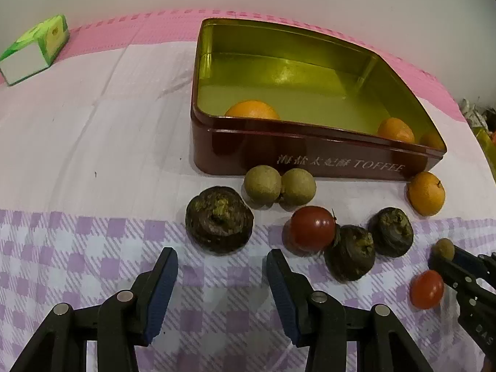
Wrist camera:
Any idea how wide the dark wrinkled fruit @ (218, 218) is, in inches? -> roughly 1.4 inches
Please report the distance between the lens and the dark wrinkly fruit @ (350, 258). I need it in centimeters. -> roughly 11.2 centimeters
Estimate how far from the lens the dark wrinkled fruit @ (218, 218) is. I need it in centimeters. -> roughly 11.5 centimeters
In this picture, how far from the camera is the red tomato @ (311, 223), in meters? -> roughly 0.117 meters
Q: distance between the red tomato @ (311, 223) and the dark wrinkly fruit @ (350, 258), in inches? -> roughly 1.3 inches
